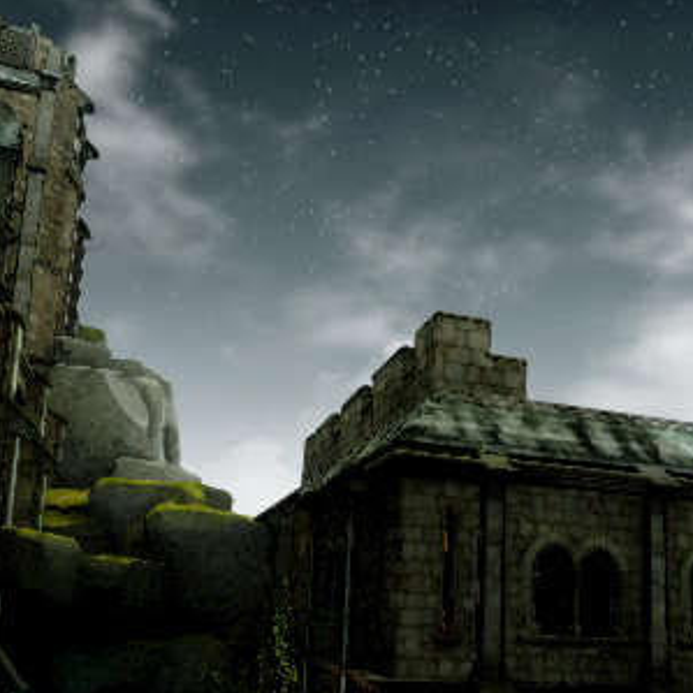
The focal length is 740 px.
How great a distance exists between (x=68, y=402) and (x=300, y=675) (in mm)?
19265

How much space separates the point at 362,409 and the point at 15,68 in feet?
95.3

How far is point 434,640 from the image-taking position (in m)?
13.1

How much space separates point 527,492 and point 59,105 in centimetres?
3483

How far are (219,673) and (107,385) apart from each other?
53.2ft

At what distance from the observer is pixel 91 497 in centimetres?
2731

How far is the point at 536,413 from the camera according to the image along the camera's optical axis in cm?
1638

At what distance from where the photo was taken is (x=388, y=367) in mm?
20124

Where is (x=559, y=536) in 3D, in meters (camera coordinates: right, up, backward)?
(4.34, -3.91, -14.33)

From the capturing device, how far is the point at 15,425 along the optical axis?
1980 centimetres

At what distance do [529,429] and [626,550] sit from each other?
10.7 ft

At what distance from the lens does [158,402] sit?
131ft

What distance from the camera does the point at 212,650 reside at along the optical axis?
75.3 ft

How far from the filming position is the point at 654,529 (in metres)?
14.8

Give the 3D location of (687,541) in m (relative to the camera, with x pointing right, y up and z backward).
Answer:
(7.36, -4.24, -15.08)

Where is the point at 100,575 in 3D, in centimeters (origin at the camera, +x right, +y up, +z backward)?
(-735, -703, -2176)

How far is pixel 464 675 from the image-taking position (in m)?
13.0
